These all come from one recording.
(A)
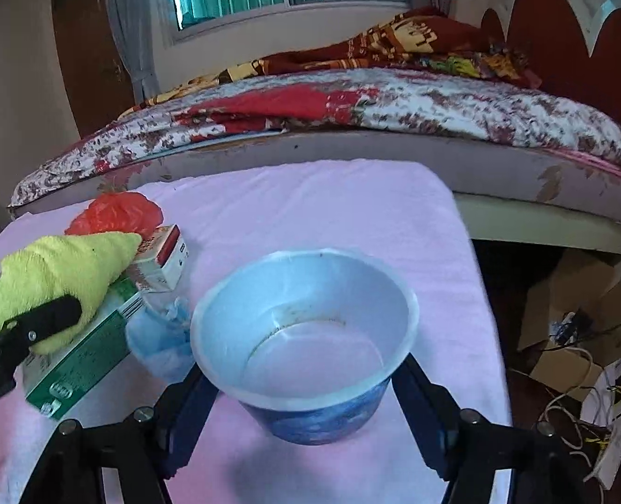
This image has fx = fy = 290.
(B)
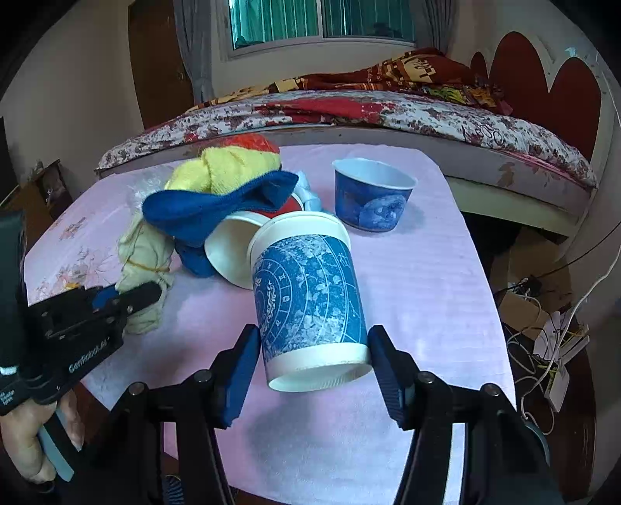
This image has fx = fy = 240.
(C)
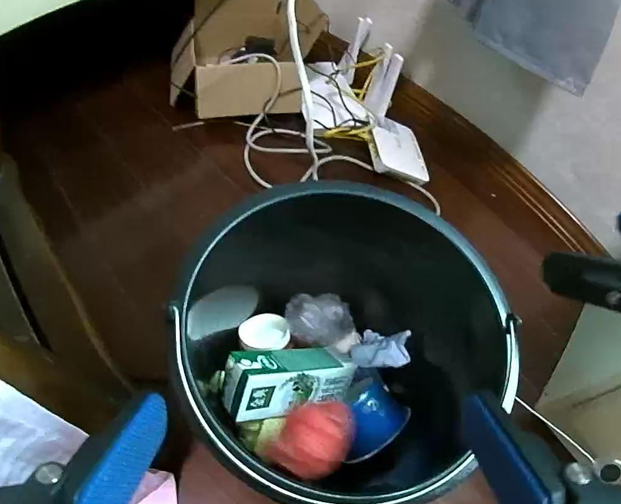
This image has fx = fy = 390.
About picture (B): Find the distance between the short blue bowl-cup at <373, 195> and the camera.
0.194 meters, roughly.
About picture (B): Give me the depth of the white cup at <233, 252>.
0.181 meters from the camera.
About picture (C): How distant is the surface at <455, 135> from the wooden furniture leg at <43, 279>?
Straight line: 0.769 meters.
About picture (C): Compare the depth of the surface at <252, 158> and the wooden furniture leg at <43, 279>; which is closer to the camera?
Looks like the wooden furniture leg at <43, 279>.
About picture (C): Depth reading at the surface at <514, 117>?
Somewhere near 0.637 meters.
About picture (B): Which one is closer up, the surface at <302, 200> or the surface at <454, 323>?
Should be the surface at <454, 323>.
